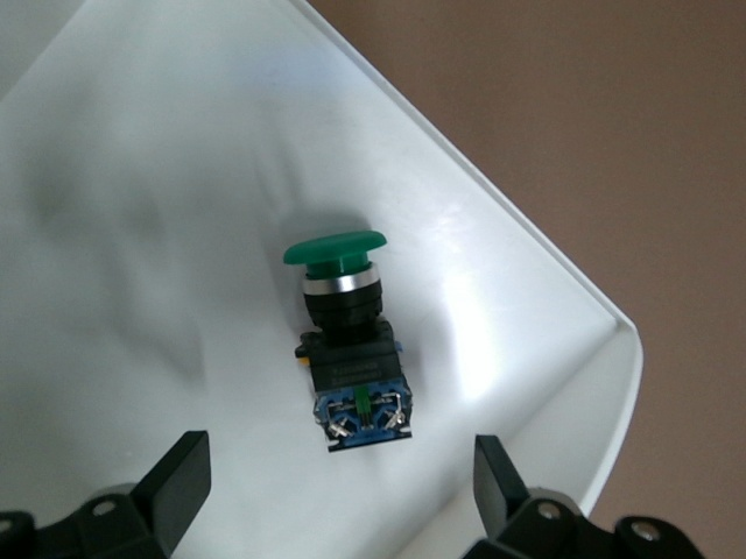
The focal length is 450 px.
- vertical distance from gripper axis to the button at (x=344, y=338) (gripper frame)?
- 37 mm up
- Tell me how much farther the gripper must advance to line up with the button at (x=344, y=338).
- 12 mm
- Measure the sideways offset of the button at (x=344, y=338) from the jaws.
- 1 mm left
